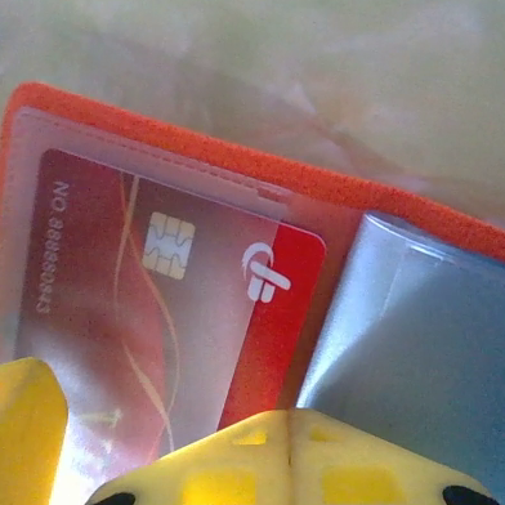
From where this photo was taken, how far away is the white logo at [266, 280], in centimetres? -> ~8.7 centimetres
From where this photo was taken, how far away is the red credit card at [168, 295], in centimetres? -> ~9.2 centimetres
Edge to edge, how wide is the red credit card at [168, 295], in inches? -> ~2.1 inches
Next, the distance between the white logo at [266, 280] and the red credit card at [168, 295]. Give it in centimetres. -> ~1.9 centimetres
